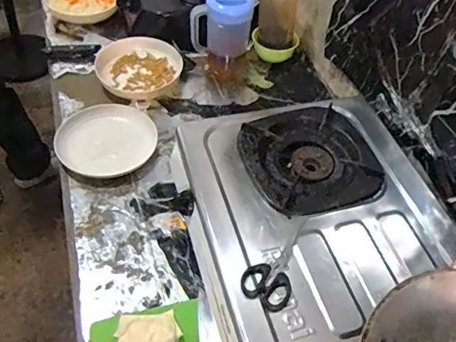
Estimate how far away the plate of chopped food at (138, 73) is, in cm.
104.5
